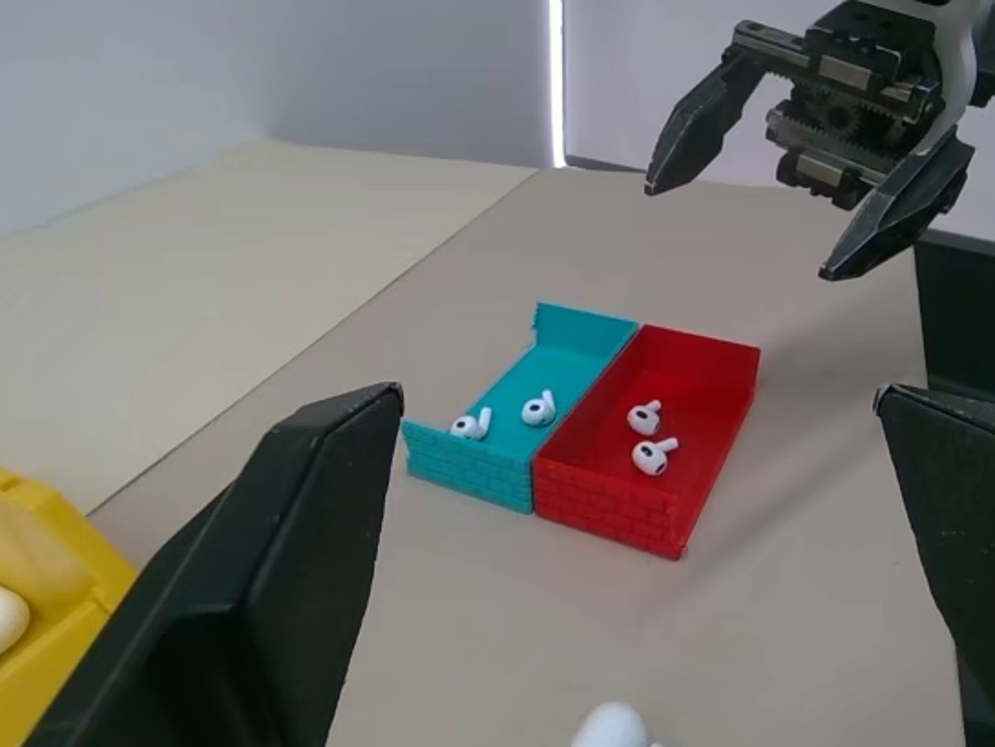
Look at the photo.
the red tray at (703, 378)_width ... 7.6 cm
